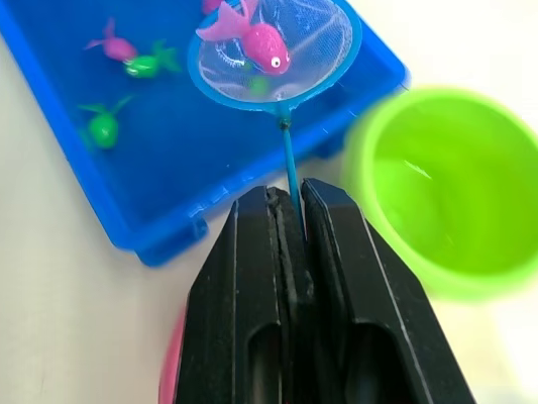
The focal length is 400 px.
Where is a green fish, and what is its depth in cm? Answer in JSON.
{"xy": [145, 66], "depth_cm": 28.0}
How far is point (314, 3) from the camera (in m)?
0.182
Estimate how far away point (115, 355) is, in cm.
23.0
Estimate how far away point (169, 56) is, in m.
0.295
